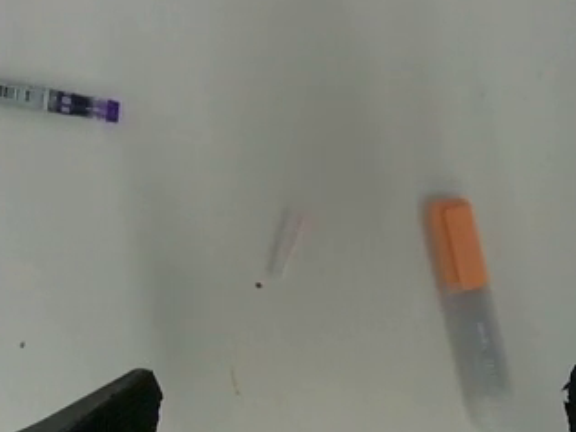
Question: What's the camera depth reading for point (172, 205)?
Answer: 33.2cm

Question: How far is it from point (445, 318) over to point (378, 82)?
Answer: 12.3cm

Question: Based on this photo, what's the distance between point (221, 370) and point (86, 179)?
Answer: 10.3cm

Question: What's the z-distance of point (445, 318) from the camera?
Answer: 35.5cm

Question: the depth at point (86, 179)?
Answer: 32.5cm

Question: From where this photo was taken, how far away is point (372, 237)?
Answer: 35.2cm

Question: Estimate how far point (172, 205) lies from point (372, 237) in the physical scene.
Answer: 9.7cm

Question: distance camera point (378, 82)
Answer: 36.4cm

